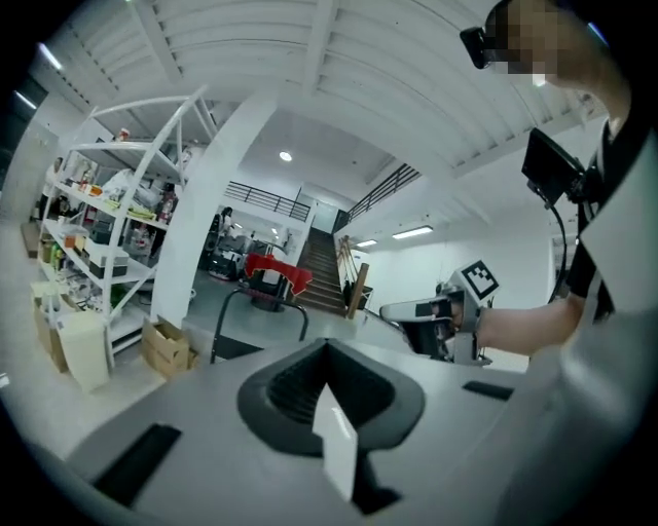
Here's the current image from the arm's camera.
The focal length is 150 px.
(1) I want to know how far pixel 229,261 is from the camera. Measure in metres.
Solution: Depth: 2.94 metres.
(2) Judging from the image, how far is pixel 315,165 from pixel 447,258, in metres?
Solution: Roughly 6.45 metres.
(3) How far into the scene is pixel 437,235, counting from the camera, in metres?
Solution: It's roughly 3.05 metres from the lens.
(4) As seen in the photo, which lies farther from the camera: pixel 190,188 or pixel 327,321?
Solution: Pixel 327,321 is deeper.
